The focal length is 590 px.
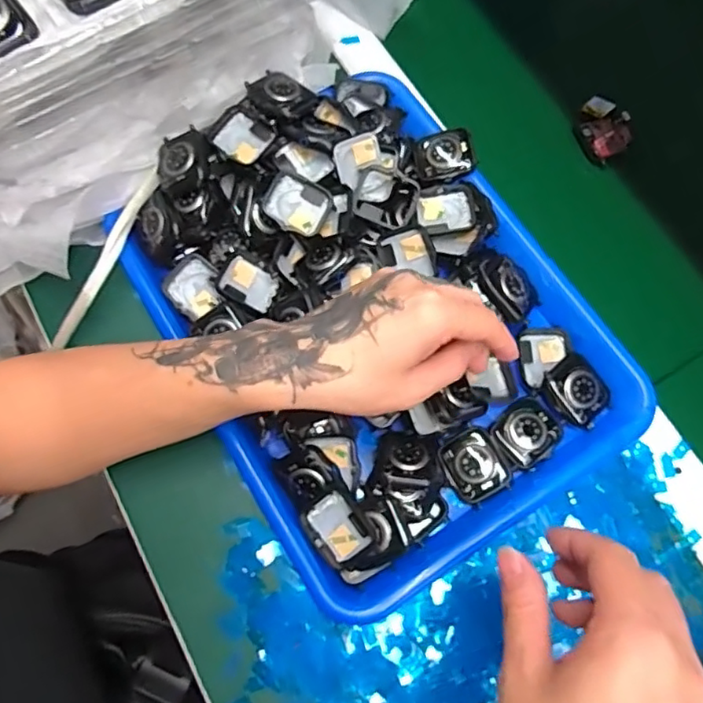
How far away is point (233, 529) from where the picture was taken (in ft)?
1.22

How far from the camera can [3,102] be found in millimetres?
309

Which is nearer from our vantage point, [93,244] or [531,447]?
[531,447]

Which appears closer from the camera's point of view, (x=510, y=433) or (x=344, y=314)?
(x=344, y=314)

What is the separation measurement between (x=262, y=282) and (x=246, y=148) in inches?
3.68

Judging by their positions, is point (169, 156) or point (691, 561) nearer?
point (691, 561)

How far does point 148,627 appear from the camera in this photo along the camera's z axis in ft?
1.41

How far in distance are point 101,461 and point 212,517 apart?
0.08 meters

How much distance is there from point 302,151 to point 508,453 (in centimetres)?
25.3

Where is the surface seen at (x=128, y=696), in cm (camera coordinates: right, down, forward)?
(-14.9, 23.1, 39.4)

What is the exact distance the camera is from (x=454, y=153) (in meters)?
0.42

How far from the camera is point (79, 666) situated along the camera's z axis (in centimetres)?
37.6

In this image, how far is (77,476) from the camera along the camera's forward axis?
361 millimetres

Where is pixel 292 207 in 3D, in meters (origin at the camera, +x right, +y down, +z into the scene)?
(-0.041, -0.099, 0.404)

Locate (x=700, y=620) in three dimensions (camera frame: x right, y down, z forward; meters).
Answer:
(0.211, 0.162, 0.356)

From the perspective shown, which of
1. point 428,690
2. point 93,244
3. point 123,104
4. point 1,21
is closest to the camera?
point 1,21

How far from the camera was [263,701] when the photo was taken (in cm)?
34.3

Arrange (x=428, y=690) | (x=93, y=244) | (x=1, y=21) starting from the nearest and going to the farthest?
(x=1, y=21) → (x=428, y=690) → (x=93, y=244)

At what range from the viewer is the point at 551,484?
0.36 m

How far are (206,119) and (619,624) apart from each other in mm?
388

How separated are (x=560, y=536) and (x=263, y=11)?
34.7 centimetres

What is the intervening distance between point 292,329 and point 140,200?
0.17 m

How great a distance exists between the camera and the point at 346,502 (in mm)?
349
